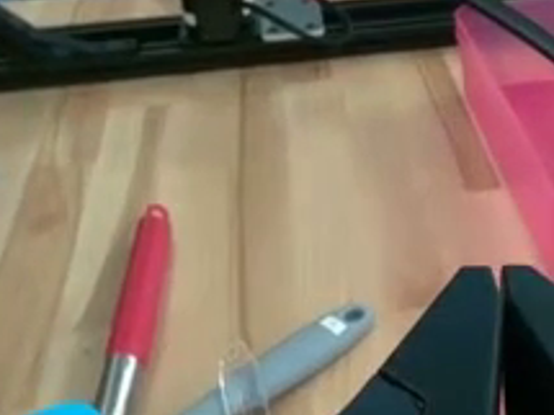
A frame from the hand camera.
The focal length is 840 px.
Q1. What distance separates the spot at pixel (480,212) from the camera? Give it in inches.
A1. ~19.8 inches.

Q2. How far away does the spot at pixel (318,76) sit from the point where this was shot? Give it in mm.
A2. ~668 millimeters.

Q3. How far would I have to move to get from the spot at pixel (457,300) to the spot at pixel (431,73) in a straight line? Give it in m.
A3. ~0.581 meters.

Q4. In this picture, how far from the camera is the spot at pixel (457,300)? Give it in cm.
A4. ~9.2 centimeters.

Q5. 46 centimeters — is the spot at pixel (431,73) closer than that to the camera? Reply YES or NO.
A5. NO.

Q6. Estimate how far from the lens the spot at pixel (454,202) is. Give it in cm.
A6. ~51.6 centimeters.

